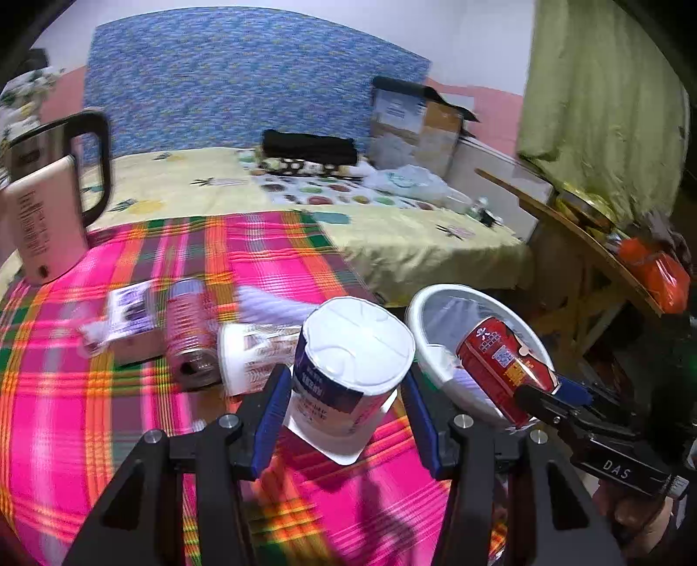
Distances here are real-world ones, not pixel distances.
distance from the spot at pixel (218, 424) to the spot at pixel (253, 137) is roughly 142.8 centimetres
The depth of the spot at pixel (212, 183) is 76.0 centimetres.
The z-distance from the camera to the spot at pixel (253, 137) is 112.6 centimetres.
The camera depth at the spot at pixel (379, 146) is 129.8 centimetres.
Of the two, the spot at pixel (208, 144) and the spot at pixel (218, 424), the one nearest the camera is the spot at pixel (218, 424).
By my estimate, the spot at pixel (139, 396) is 16.2 centimetres from the camera.
From the lens, the spot at pixel (484, 125) is about 108.8 centimetres away.
